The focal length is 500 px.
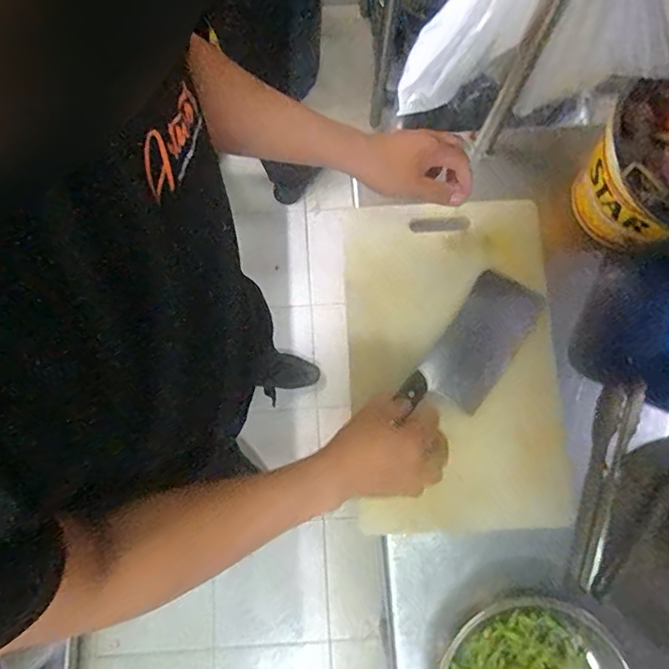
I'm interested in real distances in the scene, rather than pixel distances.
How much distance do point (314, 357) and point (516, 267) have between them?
801mm

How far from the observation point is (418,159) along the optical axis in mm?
515

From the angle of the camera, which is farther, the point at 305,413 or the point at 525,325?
the point at 305,413

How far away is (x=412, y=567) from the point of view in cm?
57.4

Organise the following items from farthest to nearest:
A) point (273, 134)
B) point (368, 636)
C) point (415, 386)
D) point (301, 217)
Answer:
point (301, 217)
point (368, 636)
point (415, 386)
point (273, 134)

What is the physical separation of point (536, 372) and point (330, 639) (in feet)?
3.271

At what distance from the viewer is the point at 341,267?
145.2cm

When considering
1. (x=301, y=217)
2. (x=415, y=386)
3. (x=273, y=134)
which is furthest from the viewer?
(x=301, y=217)

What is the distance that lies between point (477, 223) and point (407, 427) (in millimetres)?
290

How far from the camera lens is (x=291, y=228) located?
4.750ft

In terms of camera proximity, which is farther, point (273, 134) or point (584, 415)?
point (584, 415)

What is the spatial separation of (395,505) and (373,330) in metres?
0.208

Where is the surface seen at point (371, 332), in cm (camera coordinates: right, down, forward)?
(4.5, -0.3, 61.8)

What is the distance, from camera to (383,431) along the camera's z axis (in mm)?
511

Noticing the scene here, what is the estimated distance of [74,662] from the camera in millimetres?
1151

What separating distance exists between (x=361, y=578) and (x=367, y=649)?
158mm

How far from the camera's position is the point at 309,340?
1391mm

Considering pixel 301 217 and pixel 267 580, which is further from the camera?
pixel 301 217

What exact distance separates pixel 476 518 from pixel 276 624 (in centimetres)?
86.5

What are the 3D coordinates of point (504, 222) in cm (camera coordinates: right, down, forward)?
(21.7, -14.3, 64.3)

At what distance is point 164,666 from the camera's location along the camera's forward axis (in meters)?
1.288

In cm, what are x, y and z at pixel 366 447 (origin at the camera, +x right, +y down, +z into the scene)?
(3.2, 11.2, 50.2)

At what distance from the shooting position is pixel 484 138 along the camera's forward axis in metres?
0.649
